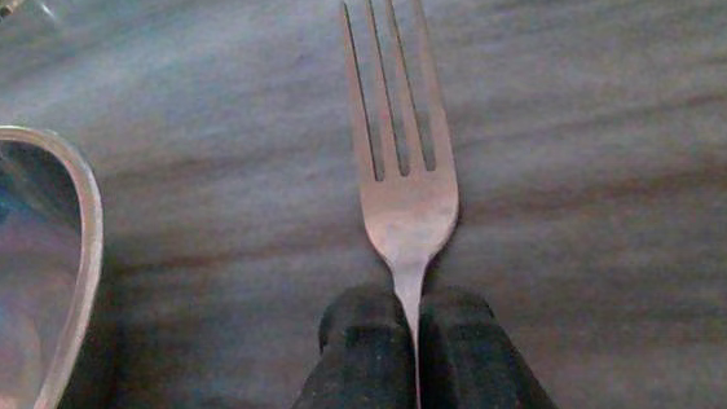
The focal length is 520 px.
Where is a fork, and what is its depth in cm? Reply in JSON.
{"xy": [409, 207], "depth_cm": 12.2}
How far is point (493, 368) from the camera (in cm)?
7.0
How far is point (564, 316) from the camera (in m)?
0.098
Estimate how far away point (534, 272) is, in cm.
10.5
